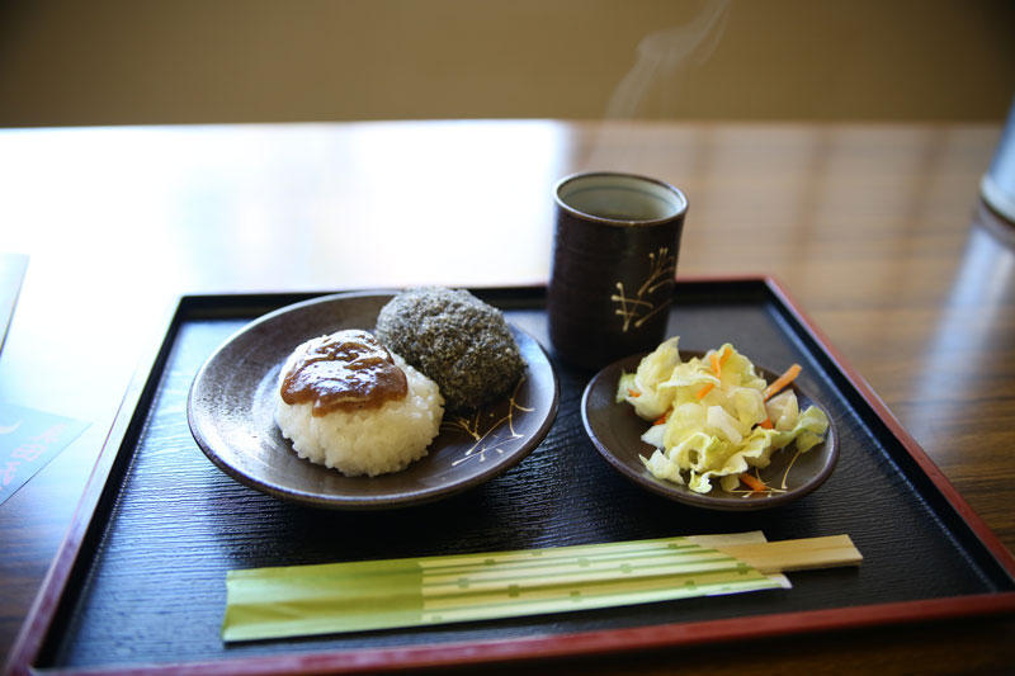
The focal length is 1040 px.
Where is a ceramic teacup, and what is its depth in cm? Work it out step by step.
Position in the image: (613, 265)
Endpoints: (593, 367), (628, 174)
Apparent size = √((628 - 593)² + (367 - 174)²) = 196 px
Actual size ≈ 8.4 cm
Depth = focal length · actual size / apparent size = 1040 · 8.4 / 196 = 44.6 cm
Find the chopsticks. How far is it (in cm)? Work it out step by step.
Position in the image: (511, 582)
Endpoints: (227, 608), (857, 552)
Apparent size = √((857 - 227)² + (608 - 552)²) = 632 px
Actual size ≈ 21.1 cm
Depth = focal length · actual size / apparent size = 1040 · 21.1 / 632 = 34.7 cm
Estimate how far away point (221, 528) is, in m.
0.369
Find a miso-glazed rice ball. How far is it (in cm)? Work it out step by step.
Position in the image: (355, 405)
Endpoints: (279, 377), (437, 434)
Apparent size = √((437 - 279)² + (434 - 377)²) = 168 px
Actual size ≈ 6.1 cm
Depth = focal length · actual size / apparent size = 1040 · 6.1 / 168 = 37.8 cm
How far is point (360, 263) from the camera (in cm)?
56.0
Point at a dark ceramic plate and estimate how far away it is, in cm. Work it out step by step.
Position in the image: (298, 480)
Endpoints: (189, 398), (542, 436)
Apparent size = √((542 - 189)² + (436 - 398)²) = 355 px
Actual size ≈ 13.4 cm
Depth = focal length · actual size / apparent size = 1040 · 13.4 / 355 = 39.3 cm
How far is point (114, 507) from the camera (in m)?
0.375
